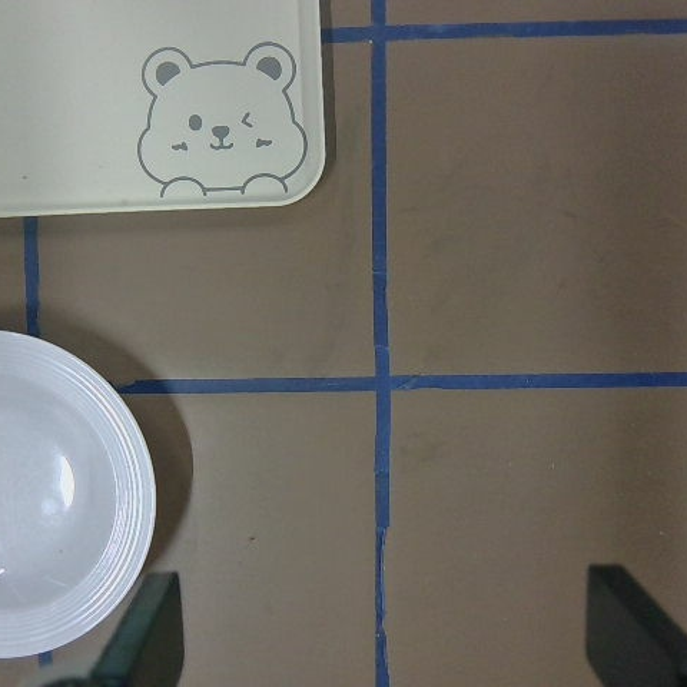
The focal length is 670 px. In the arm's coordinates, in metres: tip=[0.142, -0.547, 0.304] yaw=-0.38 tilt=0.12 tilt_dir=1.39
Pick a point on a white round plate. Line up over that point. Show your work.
White round plate: pixel (15, 487)
Spot straight below the gripper: (361, 429)
Gap right in the image ≈ -0.247 m
Gap up in the image ≈ -0.034 m
Image right, in the arm's axes = (cos(yaw), sin(yaw)) = (cos(-0.38), sin(-0.38)) = (0.929, -0.371)
Image up, in the arm's axes = (-sin(yaw), cos(yaw)) = (0.371, 0.929)
Move = gap right × image right + gap up × image up = -0.247 × (0.929, -0.371) + (-0.034) × (0.371, 0.929) = (-0.242, 0.060) m
New position = tip + move = (0.142, -0.547) + (-0.242, 0.060) = (-0.100, -0.487) m
Length of the move = √((-0.242)² + 0.060²) = 0.249 m
Already lined up (within 0.02 m)? 0.249 ≥ 0.02, so no
